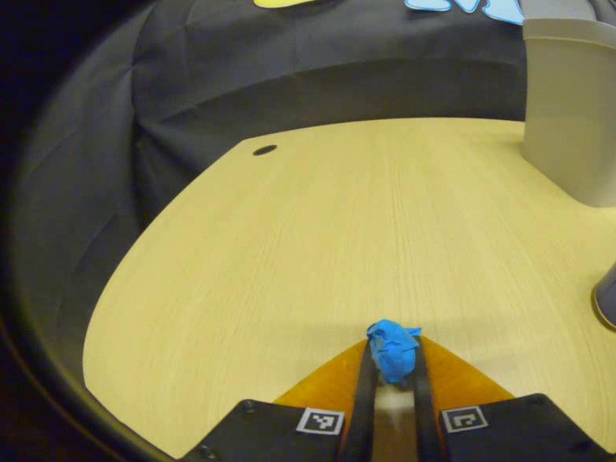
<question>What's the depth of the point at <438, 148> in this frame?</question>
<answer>Roughly 37.9cm</answer>
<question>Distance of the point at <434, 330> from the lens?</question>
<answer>Roughly 14.2cm</answer>
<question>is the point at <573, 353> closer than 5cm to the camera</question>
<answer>No</answer>
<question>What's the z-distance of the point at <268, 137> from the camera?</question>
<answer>Roughly 65.3cm</answer>
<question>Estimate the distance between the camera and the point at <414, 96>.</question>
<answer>Roughly 53.4cm</answer>
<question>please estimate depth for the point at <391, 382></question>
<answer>Roughly 9.7cm</answer>
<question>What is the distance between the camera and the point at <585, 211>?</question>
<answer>Roughly 16.8cm</answer>
